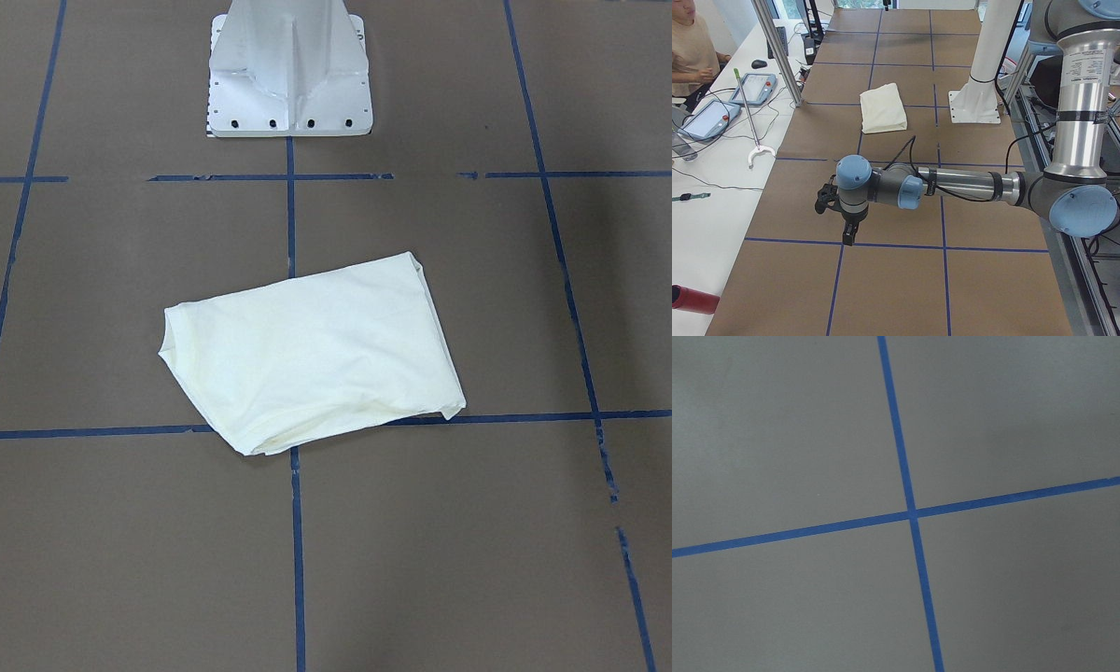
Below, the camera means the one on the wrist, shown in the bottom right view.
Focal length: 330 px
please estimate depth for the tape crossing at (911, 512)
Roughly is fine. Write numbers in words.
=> thirty-eight centimetres
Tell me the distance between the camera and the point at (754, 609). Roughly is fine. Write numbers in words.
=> thirty-eight centimetres
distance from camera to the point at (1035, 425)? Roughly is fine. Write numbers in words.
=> thirty-nine centimetres
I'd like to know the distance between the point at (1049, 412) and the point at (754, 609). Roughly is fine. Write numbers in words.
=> forty-two centimetres
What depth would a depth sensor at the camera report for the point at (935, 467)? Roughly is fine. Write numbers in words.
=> thirty-nine centimetres
